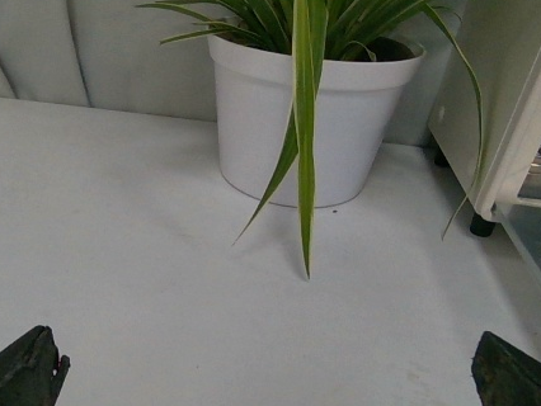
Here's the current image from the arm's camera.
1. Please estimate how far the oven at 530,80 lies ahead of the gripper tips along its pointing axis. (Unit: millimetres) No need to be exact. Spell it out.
two hundred eighty millimetres
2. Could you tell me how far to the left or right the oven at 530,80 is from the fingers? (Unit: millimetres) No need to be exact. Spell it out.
right by two hundred eleven millimetres
